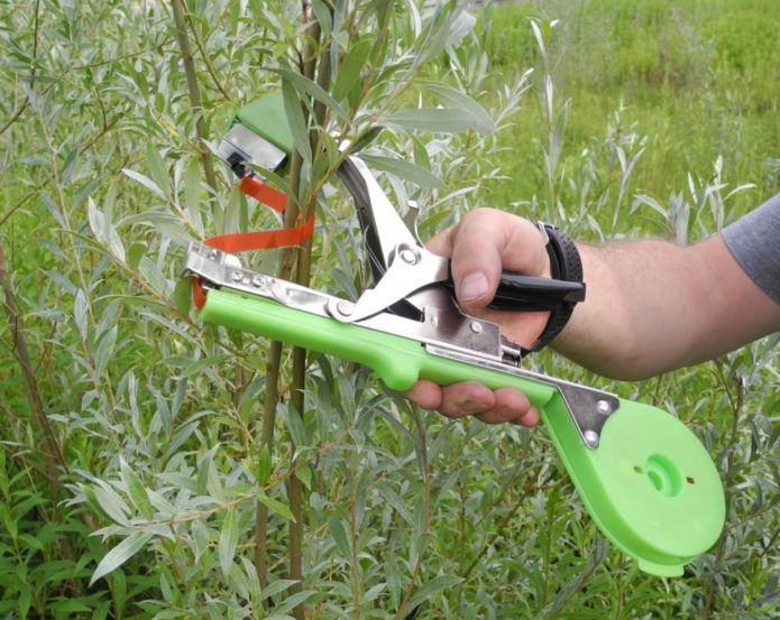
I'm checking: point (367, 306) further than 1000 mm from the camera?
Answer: no
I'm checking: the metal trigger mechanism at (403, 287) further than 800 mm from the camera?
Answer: no
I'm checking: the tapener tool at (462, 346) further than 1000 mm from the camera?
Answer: no
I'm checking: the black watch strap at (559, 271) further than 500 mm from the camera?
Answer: yes
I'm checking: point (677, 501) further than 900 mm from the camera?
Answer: no
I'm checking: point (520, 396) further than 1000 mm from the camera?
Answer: no
